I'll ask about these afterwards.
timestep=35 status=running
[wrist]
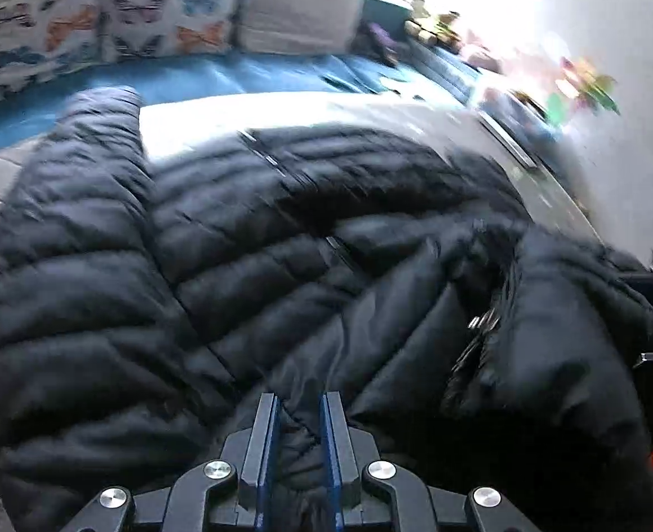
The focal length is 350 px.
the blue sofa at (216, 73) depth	129 centimetres
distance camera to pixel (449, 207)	38 centimetres
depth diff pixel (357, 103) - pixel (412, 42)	-133 centimetres
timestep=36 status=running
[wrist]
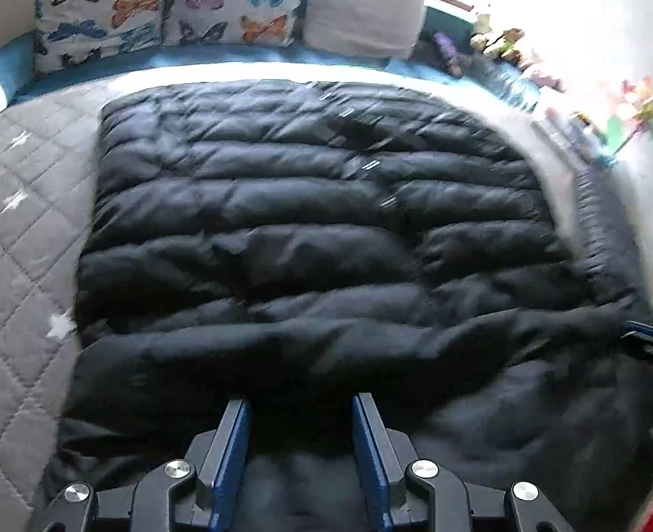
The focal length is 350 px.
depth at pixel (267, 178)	23 centimetres
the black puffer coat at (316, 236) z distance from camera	21 centimetres
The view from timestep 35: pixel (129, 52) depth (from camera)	126 centimetres
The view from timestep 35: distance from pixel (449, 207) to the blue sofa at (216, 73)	134 centimetres
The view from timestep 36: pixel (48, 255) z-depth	21 centimetres
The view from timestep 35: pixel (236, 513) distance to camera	6 centimetres
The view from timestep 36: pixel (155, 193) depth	19 centimetres
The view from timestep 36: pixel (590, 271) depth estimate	27 centimetres
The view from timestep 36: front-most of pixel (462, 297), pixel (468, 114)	pixel (462, 297)
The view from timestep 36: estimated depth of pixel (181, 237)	19 centimetres
